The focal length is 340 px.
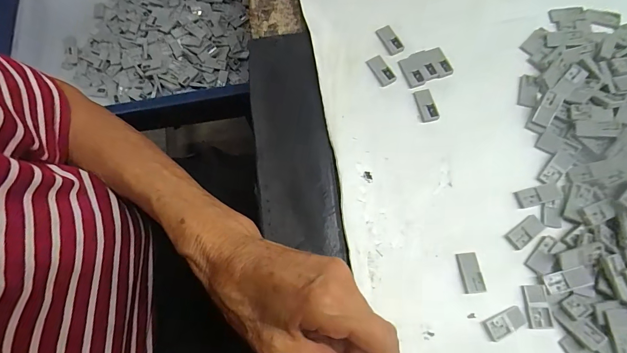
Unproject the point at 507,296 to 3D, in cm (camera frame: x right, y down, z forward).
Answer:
(13.5, 8.3, 23.7)

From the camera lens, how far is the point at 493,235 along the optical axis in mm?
252

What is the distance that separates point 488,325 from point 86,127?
31.5cm

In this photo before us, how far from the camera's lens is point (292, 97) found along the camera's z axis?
0.271 meters

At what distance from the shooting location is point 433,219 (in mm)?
257

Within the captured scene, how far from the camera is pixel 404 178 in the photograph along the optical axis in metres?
0.267

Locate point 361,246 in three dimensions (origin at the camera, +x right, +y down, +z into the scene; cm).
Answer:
(3.5, 5.1, 24.8)

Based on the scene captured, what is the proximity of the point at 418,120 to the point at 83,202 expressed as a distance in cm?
25.5

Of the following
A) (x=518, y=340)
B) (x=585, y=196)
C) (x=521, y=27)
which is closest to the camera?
(x=518, y=340)

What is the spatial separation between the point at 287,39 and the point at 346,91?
0.232 ft

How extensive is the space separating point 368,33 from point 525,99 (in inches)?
5.66

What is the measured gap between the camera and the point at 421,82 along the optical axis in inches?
11.30

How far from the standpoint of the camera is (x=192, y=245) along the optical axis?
0.649 feet

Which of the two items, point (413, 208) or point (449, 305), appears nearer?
point (449, 305)

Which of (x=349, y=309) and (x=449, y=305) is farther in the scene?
(x=449, y=305)

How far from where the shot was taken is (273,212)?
0.245 meters

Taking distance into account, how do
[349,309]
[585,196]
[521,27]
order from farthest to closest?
[521,27] → [585,196] → [349,309]

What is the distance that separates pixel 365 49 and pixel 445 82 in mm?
74

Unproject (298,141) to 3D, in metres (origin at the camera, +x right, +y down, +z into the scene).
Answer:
(-0.012, -0.027, 0.260)

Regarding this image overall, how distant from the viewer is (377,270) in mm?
245

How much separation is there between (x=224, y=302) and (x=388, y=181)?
15.0 cm

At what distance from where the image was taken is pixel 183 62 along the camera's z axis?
1.551 feet

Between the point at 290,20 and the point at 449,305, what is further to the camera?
the point at 290,20
